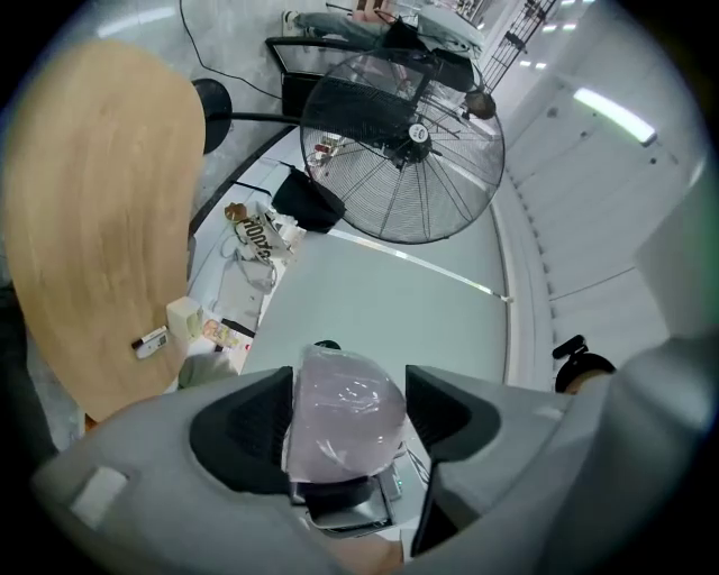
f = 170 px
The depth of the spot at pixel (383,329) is 1.11 m.
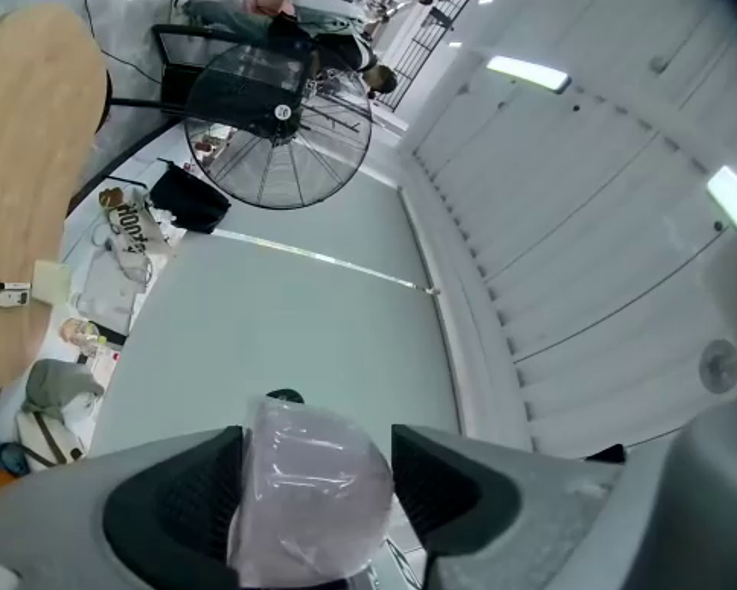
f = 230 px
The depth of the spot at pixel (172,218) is 1.07 m.
